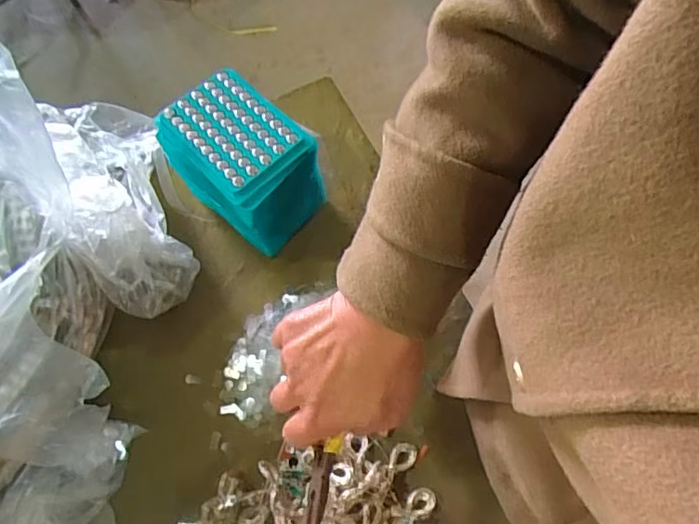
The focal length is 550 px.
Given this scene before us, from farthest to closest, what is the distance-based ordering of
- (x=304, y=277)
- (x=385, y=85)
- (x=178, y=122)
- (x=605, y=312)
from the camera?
(x=385, y=85) > (x=304, y=277) > (x=178, y=122) > (x=605, y=312)

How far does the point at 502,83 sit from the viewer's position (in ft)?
0.920

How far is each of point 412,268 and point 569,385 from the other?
111 millimetres

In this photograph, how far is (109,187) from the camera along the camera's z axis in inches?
21.69

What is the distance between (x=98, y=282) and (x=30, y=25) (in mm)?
1473

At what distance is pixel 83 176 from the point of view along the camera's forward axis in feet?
1.816

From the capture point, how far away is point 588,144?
19.7cm

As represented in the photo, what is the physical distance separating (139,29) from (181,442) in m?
1.513

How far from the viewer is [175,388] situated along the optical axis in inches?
21.88

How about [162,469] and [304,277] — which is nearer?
[162,469]

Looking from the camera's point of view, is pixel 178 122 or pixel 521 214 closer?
pixel 521 214

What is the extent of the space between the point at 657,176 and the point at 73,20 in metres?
1.867

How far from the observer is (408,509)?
49.9 cm

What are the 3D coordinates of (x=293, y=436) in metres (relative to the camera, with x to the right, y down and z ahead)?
(-0.037, 0.116, 0.368)

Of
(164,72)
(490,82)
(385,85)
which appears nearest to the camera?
(490,82)

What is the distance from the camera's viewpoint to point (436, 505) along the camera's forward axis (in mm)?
502

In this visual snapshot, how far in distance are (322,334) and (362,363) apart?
0.109 ft

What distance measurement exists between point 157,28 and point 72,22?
0.802 ft

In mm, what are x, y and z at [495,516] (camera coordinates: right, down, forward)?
(134, 233, 507)

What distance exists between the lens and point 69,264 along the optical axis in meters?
0.502

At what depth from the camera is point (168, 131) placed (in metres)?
0.510

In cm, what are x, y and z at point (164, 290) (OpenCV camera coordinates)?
(-18.6, 2.9, 55.9)

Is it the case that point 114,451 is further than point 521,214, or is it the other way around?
point 114,451
